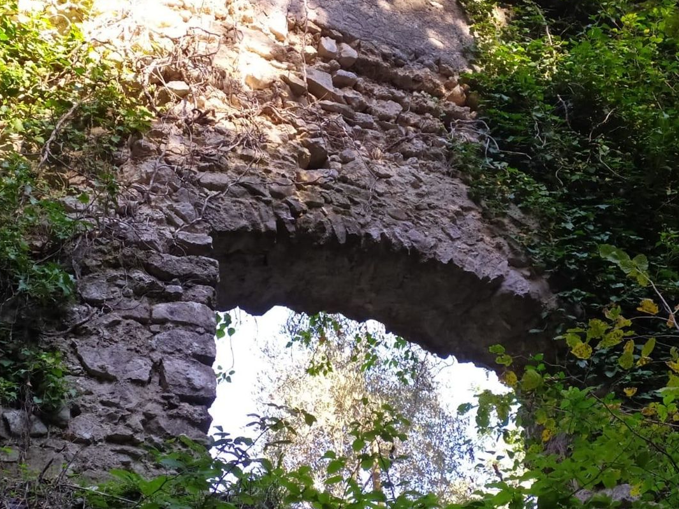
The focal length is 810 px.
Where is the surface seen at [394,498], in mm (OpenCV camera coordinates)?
(158, 701, 2326)

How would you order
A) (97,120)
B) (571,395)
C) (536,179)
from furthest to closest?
1. (536,179)
2. (97,120)
3. (571,395)

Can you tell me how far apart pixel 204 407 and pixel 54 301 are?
0.75m

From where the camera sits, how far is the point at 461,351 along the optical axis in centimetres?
479

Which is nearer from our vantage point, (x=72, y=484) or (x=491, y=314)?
(x=72, y=484)

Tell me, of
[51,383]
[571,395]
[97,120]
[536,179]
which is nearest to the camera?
[571,395]

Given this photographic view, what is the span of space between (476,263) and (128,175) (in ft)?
6.24

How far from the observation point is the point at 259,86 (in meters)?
4.51

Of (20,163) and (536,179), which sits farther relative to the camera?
(536,179)

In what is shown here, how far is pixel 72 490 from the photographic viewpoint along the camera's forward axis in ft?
8.90

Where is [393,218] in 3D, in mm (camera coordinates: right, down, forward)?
(293, -195, 4390)

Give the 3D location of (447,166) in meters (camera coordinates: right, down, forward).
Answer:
(0.65, -0.53, 4.82)

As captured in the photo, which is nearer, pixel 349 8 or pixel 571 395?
pixel 571 395

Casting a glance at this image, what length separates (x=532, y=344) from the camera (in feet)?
15.1

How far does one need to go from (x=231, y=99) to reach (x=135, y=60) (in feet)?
1.72

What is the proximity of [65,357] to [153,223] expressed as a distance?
79cm

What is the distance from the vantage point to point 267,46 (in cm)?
467

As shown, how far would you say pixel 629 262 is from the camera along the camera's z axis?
2762 mm

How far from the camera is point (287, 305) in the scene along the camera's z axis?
4.42m

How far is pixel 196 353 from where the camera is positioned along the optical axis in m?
3.49

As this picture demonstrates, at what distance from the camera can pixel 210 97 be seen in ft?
14.2

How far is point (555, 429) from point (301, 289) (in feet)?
6.53

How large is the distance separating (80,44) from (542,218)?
2.75 metres
